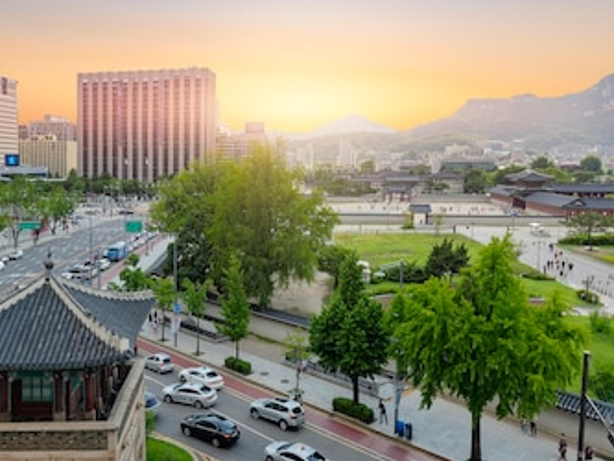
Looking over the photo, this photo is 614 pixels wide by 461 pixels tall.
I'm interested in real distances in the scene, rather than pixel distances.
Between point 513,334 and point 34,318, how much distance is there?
779 inches

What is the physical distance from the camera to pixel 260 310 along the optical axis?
5647 cm

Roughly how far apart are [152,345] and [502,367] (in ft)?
91.1

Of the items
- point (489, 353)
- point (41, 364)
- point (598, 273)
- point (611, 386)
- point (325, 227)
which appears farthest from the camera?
point (598, 273)

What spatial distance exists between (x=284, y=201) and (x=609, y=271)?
1727 inches

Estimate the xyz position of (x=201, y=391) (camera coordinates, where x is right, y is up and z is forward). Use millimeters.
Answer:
(-5822, -8959, 36228)

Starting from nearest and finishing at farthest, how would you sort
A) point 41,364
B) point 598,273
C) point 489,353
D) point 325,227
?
1. point 41,364
2. point 489,353
3. point 325,227
4. point 598,273

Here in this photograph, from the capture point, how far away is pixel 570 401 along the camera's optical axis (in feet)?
112

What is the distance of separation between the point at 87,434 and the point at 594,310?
48911 millimetres

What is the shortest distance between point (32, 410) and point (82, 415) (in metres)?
1.67

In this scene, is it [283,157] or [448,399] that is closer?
[448,399]

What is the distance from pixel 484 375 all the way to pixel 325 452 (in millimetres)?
7937

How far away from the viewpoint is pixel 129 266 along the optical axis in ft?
238

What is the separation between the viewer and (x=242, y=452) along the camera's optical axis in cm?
3030

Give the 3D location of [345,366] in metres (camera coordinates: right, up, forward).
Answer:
(1.96, -7.17, 35.61)

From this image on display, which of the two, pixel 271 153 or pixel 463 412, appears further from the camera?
pixel 271 153

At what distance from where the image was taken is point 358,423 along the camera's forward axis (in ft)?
115

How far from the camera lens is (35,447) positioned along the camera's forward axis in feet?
63.0

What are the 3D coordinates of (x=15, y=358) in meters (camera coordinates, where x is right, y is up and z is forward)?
(-8.76, -3.85, 18.94)

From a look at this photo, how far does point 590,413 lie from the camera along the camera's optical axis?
1273 inches

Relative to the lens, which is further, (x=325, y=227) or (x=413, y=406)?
(x=325, y=227)

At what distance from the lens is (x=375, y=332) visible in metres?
35.7

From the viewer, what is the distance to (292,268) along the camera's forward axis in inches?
2298
